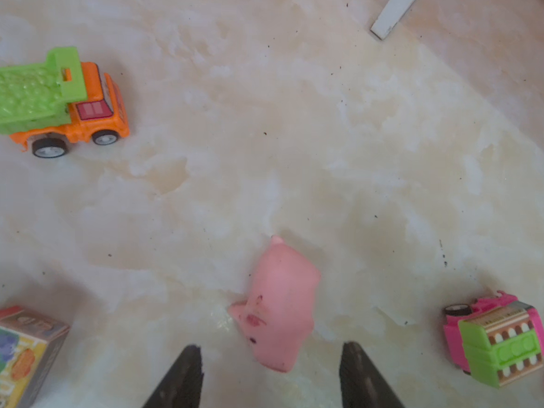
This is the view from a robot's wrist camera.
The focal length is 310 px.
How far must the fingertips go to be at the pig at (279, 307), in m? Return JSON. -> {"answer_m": 0.035}
